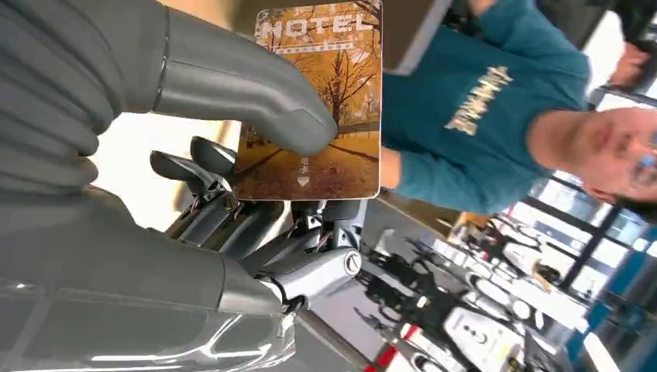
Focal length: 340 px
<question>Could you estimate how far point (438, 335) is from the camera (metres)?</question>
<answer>1.882 m</answer>
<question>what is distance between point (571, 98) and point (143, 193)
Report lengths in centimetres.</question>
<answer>81.2 cm</answer>
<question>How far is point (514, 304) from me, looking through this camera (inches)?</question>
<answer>74.3 in</answer>
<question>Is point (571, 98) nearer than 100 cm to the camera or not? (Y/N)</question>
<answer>Y</answer>
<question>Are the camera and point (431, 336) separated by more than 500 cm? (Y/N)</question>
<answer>N</answer>
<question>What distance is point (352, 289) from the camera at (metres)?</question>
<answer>3.364 m</answer>
